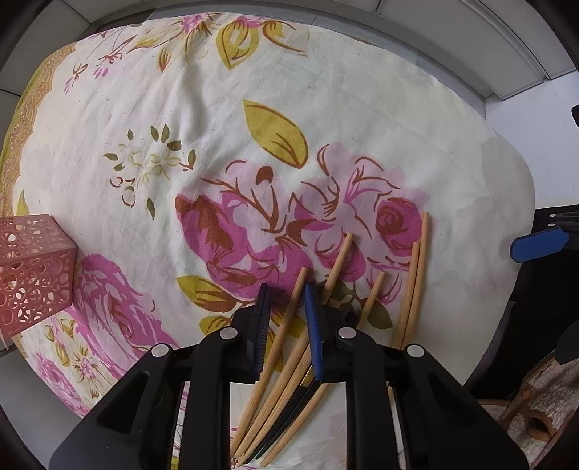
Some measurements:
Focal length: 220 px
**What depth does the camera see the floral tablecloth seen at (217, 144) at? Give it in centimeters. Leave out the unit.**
11.9

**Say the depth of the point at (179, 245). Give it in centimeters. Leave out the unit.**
12.5

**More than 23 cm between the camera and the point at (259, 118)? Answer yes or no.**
No.

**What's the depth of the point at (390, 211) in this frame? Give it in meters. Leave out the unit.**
0.121

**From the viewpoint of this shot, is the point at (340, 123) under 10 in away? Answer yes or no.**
Yes.

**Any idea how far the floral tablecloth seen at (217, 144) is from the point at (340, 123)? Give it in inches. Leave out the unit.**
2.9

